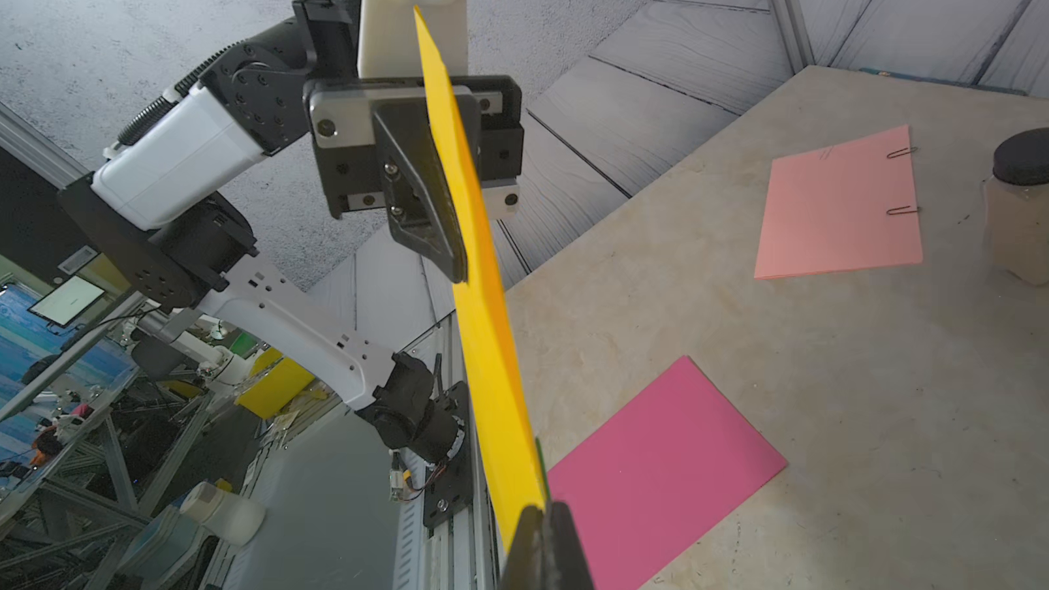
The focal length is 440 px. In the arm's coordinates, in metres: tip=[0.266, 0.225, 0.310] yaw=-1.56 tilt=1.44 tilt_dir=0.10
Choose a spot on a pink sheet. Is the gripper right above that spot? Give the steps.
Pink sheet: at (675, 462)
Where the gripper would land: below the picture
Gap right in the picture ≈ -0.051 m
Gap up in the picture ≈ 0.184 m
Picture right, in the arm's axes = (cos(yaw), sin(yaw)) = (cos(-1.56), sin(-1.56)) = (0.011, -1.000)
Picture up, in the arm's axes = (-sin(yaw), cos(yaw)) = (1.000, 0.011)
Move = gap right × picture right + gap up × picture up = -0.051 × (0.011, -1.000) + 0.184 × (1.000, 0.011) = (0.183, 0.053) m
Goal = tip + move = (0.266, 0.225) + (0.183, 0.053) = (0.449, 0.278) m
Length of the move = √(0.183² + 0.053²) = 0.191 m
Lined up (within 0.02 m)? 0.191 ≥ 0.02, so no
